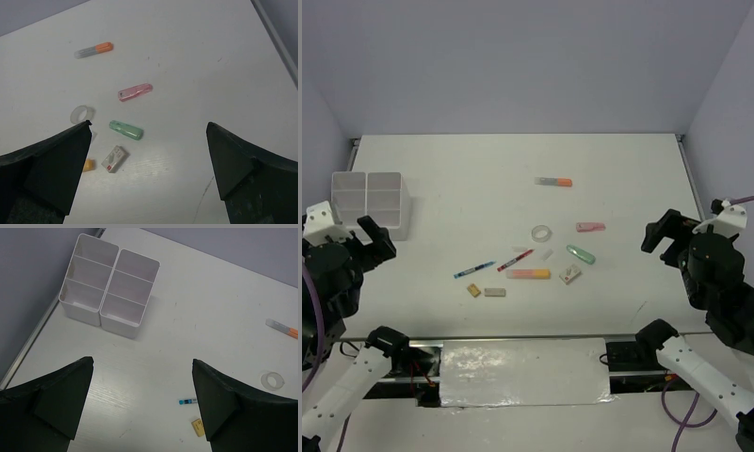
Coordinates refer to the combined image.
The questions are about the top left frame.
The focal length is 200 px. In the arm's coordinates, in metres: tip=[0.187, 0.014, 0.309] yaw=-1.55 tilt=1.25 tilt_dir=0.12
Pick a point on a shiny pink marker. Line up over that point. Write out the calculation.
Shiny pink marker: pixel (134, 92)
Going straight down, the gripper lands at: (194, 160)
Offset right in the image ≈ -0.132 m
Offset up in the image ≈ 0.159 m
Image right, in the arm's axes = (cos(yaw), sin(yaw)) = (cos(-1.55), sin(-1.55)) = (0.021, -1.000)
Image up, in the arm's axes = (-sin(yaw), cos(yaw)) = (1.000, 0.021)
Move = offset right × image right + offset up × image up = -0.132 × (0.021, -1.000) + 0.159 × (1.000, 0.021) = (0.156, 0.135) m
Goal = tip + move = (0.187, 0.014) + (0.156, 0.135) = (0.343, 0.149) m
Length of the move = √(0.156² + 0.135²) = 0.206 m
Lined up already (within 0.02 m)? 0.206 ≥ 0.02, so no
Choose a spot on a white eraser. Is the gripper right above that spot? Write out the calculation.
White eraser: pixel (113, 157)
Going straight down, the gripper lands at: (194, 160)
Offset right in the image ≈ -0.173 m
Offset up in the image ≈ 0.006 m
Image right, in the arm's axes = (cos(yaw), sin(yaw)) = (cos(-1.55), sin(-1.55)) = (0.021, -1.000)
Image up, in the arm's axes = (-sin(yaw), cos(yaw)) = (1.000, 0.021)
Move = offset right × image right + offset up × image up = -0.173 × (0.021, -1.000) + 0.006 × (1.000, 0.021) = (0.002, 0.173) m
Goal = tip + move = (0.187, 0.014) + (0.002, 0.173) = (0.189, 0.187) m
Length of the move = √(0.002² + 0.173²) = 0.173 m
Lined up (within 0.02 m)? 0.173 ≥ 0.02, so no
